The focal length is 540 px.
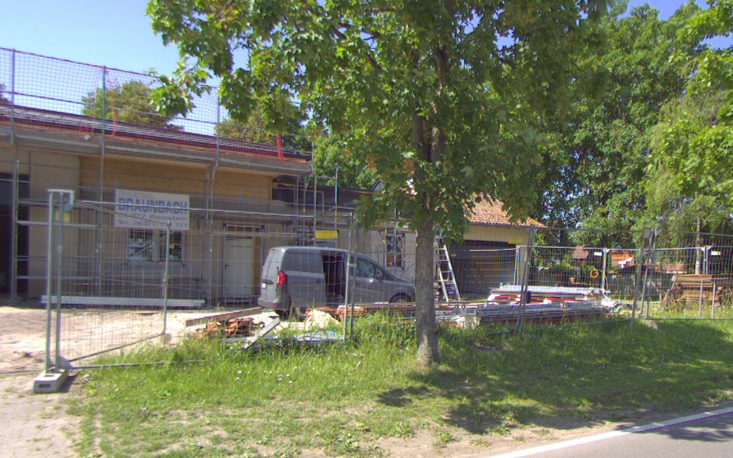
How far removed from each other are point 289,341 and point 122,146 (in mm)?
10947

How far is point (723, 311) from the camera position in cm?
1191

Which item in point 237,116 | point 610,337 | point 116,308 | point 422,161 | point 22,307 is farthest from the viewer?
point 116,308

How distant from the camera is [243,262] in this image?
799 inches

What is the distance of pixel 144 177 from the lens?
18820 mm

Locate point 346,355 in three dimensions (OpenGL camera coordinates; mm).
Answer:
(-259, -1603, -7130)

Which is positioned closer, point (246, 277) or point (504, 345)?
point (504, 345)

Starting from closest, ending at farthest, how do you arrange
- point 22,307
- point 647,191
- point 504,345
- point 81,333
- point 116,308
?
point 504,345 → point 81,333 → point 22,307 → point 116,308 → point 647,191

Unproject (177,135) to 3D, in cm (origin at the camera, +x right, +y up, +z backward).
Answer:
(-548, 259, -1647)

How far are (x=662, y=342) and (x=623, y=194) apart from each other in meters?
22.0

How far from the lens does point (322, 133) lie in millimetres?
9074

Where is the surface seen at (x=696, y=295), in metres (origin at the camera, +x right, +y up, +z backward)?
(7.39, -1.42, -11.65)

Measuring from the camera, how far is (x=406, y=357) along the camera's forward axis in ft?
24.0

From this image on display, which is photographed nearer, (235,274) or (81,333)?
(81,333)

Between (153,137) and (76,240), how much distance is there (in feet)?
13.7

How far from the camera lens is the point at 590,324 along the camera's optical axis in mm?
10125

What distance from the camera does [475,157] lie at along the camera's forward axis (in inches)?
278

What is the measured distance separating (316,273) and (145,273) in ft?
21.7

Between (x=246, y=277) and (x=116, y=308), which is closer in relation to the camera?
(x=116, y=308)

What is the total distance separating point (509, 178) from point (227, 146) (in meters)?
12.5

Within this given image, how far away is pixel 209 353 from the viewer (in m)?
6.84

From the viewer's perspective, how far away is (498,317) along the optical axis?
9948 mm

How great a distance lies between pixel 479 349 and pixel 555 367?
110cm
